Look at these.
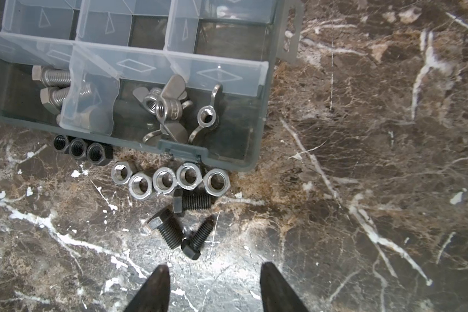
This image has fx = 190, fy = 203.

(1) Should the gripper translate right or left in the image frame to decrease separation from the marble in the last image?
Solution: right
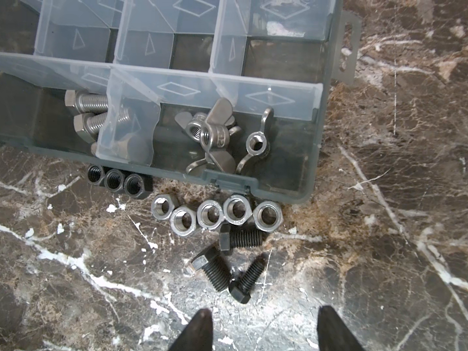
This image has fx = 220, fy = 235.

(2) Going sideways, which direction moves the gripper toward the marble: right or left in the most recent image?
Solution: right
